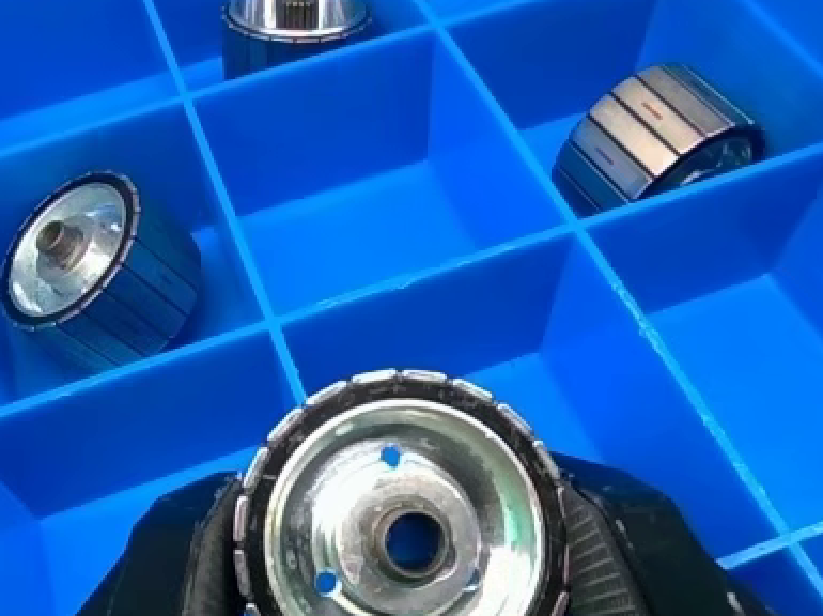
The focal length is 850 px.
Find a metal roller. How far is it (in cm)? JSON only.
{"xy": [402, 544], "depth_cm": 9.7}
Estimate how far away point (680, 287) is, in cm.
16.0
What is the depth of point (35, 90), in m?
0.20
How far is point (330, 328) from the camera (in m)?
0.13
